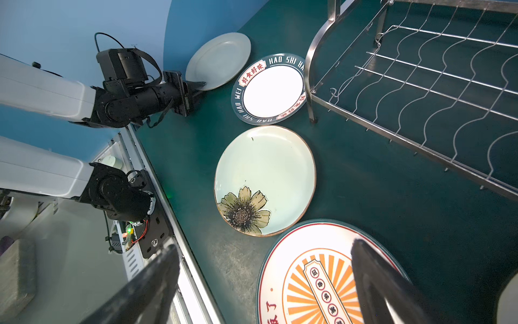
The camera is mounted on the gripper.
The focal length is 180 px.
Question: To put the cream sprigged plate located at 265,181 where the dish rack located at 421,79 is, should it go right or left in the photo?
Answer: right

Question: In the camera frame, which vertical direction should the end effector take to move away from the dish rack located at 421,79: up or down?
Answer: down

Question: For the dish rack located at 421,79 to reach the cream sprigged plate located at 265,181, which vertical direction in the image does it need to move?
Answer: down

